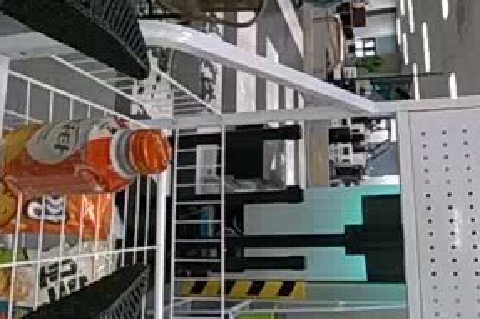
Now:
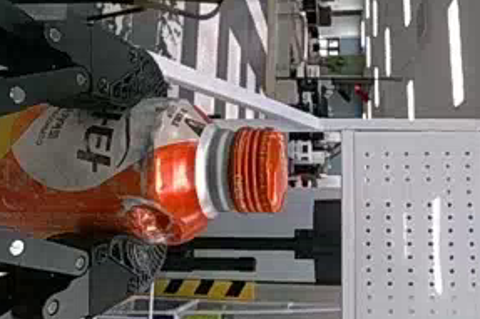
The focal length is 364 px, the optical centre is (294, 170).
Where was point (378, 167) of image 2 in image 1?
[436, 146]
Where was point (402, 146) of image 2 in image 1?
[459, 123]
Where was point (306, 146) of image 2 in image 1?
[347, 148]
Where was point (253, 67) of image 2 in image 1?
hidden
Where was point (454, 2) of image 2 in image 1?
out of view
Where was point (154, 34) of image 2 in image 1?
hidden
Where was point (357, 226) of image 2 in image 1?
[417, 204]
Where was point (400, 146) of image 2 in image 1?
[457, 123]
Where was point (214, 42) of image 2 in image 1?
[253, 50]
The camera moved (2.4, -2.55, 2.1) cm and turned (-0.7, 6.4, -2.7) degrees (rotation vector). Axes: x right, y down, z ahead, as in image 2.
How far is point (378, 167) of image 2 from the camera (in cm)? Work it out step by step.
In image 1: (436, 146)
Lens distortion: small
Corrected for the turn = (436, 146) rotated by (0.7, -6.4, 2.7) degrees = (392, 148)
Shift in y = 148 − 167 = -19 px
Pixels from centre = 148 − 170 = -22 px
Depth = (focal length × move down − pixels from centre × move ahead) / shift = (364 × (-2.55) − (-22) × 2.1) / (-19) = (-928.2 − (-46.2)) / (-19) = -882 / (-19) = 46.4 cm
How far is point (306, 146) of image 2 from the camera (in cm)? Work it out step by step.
In image 1: (347, 148)
Lens distortion: small
Corrected for the turn = (347, 148) rotated by (0.7, -6.4, 2.7) degrees = (307, 145)
Shift in x = 307 − 306 = 1 px, too small to triangulate
Estimated depth ≈ 808.9 cm
